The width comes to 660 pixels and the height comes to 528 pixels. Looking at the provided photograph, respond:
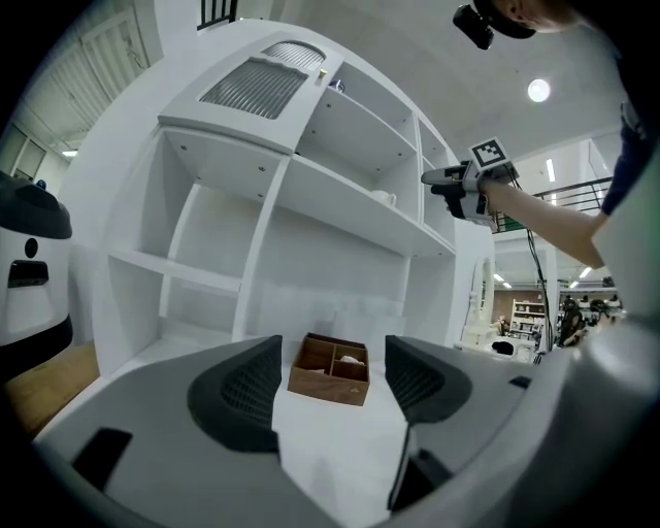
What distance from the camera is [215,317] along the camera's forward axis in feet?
1.364

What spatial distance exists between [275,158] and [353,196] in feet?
0.632

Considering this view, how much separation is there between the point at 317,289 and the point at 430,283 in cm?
50.7

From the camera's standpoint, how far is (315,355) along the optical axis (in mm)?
427

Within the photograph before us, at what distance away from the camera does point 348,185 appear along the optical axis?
0.317m

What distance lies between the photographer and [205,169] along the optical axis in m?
0.284

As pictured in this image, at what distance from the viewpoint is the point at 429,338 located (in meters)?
0.570

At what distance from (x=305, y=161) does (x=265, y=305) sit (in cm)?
44.8

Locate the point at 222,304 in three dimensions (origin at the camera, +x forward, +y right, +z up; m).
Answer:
(0.430, -0.350, -0.135)

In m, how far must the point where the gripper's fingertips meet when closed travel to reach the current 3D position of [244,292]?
0.174

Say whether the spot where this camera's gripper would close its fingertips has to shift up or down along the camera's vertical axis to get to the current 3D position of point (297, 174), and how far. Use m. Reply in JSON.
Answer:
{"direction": "up", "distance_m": 0.245}

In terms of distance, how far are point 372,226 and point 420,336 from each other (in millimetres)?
537

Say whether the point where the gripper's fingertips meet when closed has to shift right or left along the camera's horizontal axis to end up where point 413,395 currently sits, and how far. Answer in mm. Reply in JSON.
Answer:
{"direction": "right", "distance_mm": 31}

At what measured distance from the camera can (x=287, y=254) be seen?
0.533 meters

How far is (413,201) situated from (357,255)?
301 millimetres

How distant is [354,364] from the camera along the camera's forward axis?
36.7 centimetres

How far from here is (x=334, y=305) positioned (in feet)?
1.971

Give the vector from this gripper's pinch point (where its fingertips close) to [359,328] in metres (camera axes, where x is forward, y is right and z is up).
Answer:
(0.475, 0.101, -0.207)

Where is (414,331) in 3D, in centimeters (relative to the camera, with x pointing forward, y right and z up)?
(64.8, 38.6, -32.4)

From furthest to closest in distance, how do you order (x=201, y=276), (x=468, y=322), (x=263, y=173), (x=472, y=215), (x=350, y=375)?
(x=468, y=322) > (x=350, y=375) > (x=263, y=173) > (x=472, y=215) > (x=201, y=276)

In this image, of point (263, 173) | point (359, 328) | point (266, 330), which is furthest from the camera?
point (359, 328)

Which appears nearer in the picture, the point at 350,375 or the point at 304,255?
the point at 350,375

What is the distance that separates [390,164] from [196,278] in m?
0.737

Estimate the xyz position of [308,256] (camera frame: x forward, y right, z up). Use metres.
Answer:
(0.566, -0.084, 0.024)

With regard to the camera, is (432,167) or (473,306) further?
(473,306)

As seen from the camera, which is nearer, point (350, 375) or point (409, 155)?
point (350, 375)

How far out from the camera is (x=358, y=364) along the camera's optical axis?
0.367 metres
